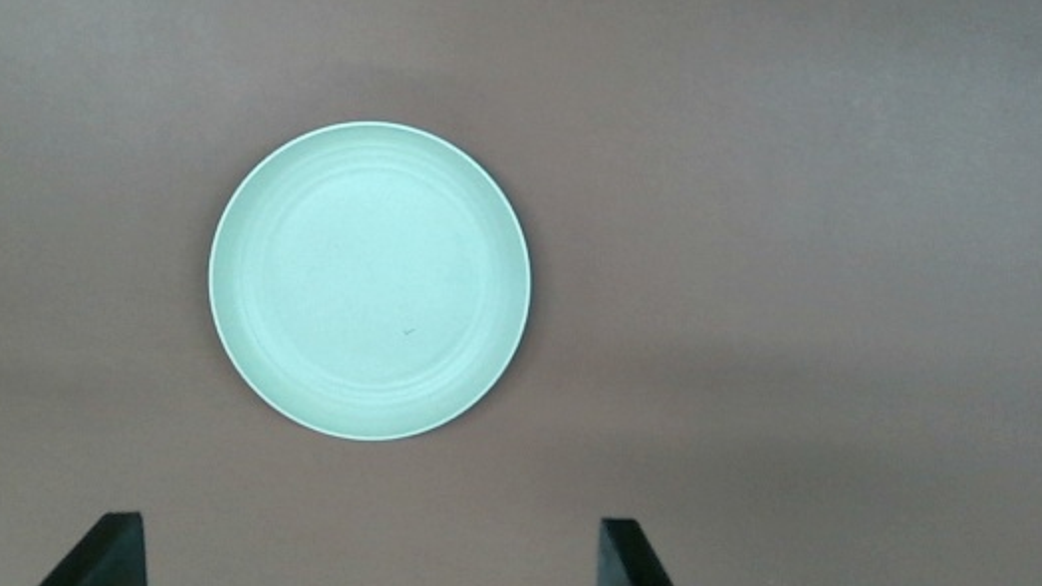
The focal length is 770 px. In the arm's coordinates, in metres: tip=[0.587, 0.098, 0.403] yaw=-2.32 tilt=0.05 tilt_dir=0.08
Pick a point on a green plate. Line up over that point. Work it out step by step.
Green plate: pixel (371, 282)
Spot straight below the gripper: (428, 291)
Offset right in the picture ~ -0.041 m
Offset up in the picture ~ 0.007 m
Picture right, in the arm's axes = (cos(yaw), sin(yaw)) = (cos(-2.32), sin(-2.32)) = (-0.681, -0.732)
Picture up, in the arm's axes = (-sin(yaw), cos(yaw)) = (0.732, -0.681)
Move = offset right * picture right + offset up * picture up = -0.041 * (-0.681, -0.732) + 0.007 * (0.732, -0.681) = (0.033, 0.025) m
New position = tip + move = (0.587, 0.098) + (0.033, 0.025) = (0.620, 0.123) m
Length of the move = sqrt(0.033**2 + 0.025**2) = 0.041 m
Lined up before moving (within 0.02 m)? 0.041 >= 0.02, so no
